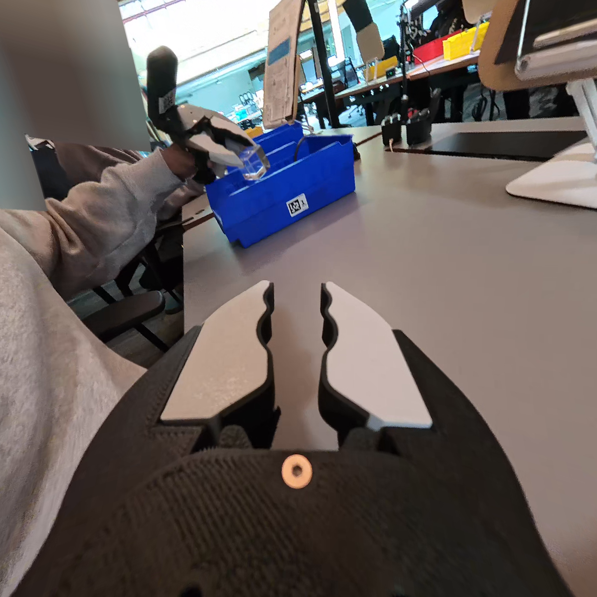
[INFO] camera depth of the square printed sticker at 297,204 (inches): 19.2
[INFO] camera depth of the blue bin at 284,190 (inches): 18.0
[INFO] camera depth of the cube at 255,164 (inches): 17.0
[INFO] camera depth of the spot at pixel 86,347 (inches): 11.2
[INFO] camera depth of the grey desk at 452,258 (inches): 11.3
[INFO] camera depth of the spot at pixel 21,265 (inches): 10.6
